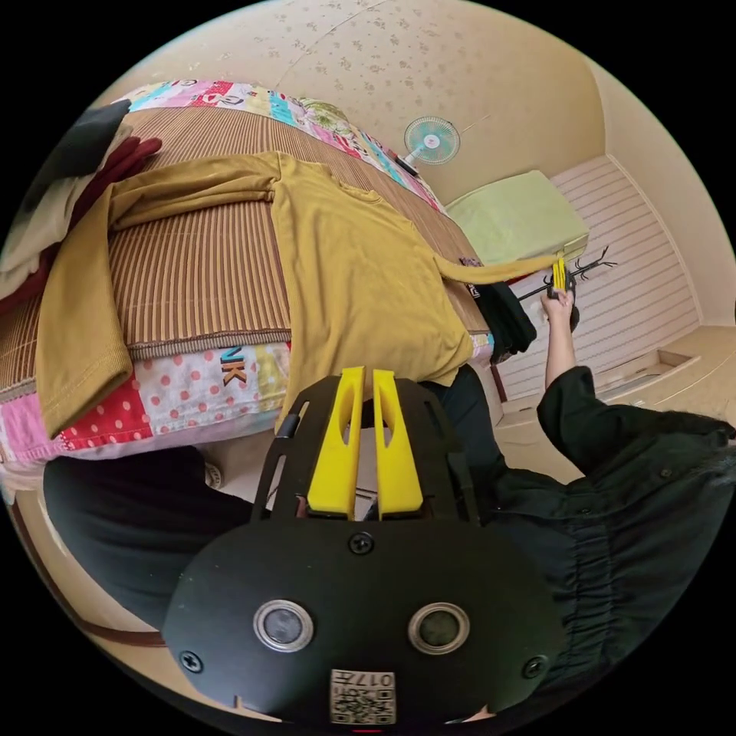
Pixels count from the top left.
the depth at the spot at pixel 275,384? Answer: Somewhere near 226 mm.
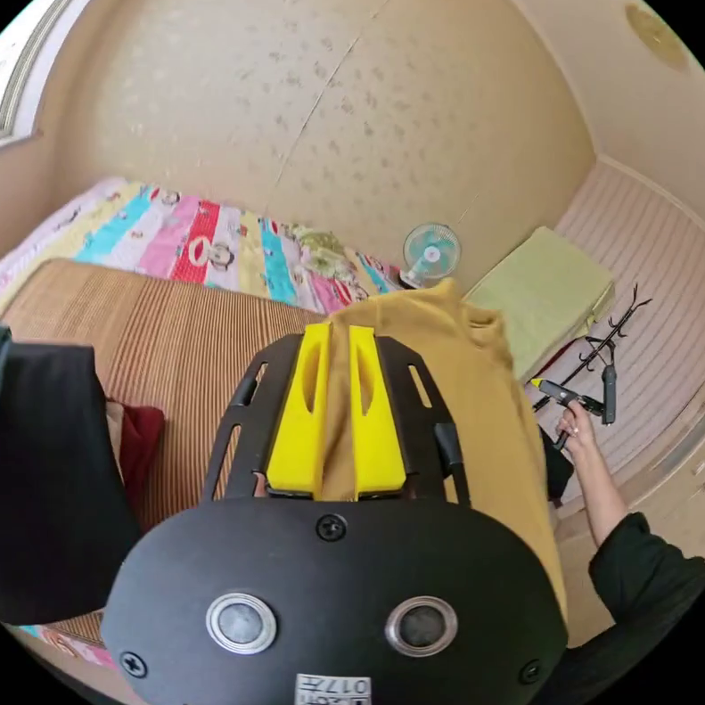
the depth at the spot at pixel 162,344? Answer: Somewhere near 506 mm.
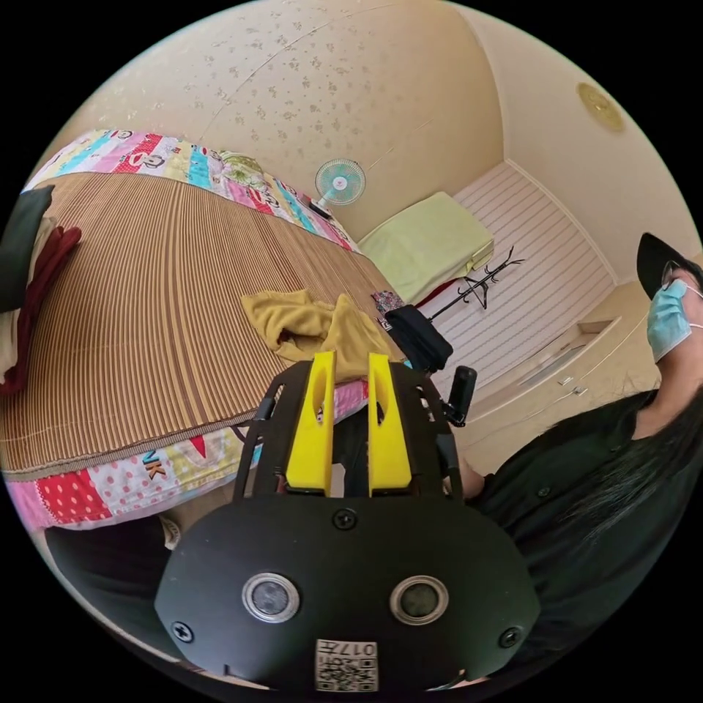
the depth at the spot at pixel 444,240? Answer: Somewhere near 1943 mm.
